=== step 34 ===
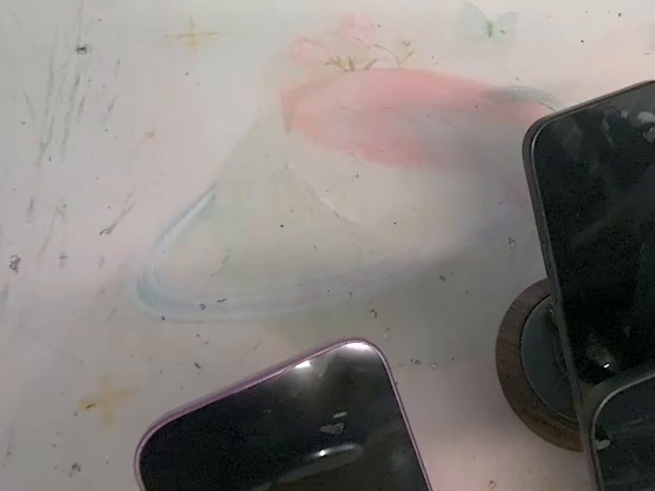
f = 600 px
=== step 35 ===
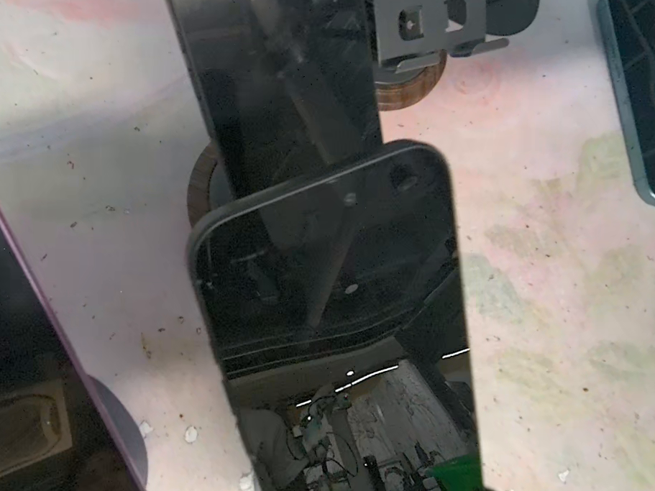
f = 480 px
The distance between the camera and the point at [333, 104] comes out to 0.197 m.
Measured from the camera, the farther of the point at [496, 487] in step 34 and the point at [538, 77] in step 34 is the point at [538, 77] in step 34.
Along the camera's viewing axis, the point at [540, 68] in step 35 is 0.358 m out.
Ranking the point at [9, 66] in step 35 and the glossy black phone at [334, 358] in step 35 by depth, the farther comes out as the point at [9, 66] in step 35.
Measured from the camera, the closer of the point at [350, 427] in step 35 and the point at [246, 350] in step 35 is the point at [246, 350] in step 35.
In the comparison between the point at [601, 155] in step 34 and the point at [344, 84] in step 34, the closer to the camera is the point at [601, 155] in step 34.
